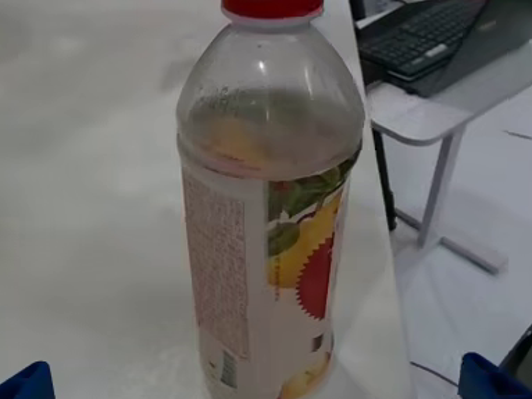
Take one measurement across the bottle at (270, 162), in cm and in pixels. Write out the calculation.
Real size ≈ 6.0 cm
Edge pixels: (182, 167), (354, 159)
Size in pixels = √((354 - 182)² + (167 - 159)²) = 172 px
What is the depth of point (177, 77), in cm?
55.2
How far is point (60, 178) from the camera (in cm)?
41.7
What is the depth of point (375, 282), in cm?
33.1
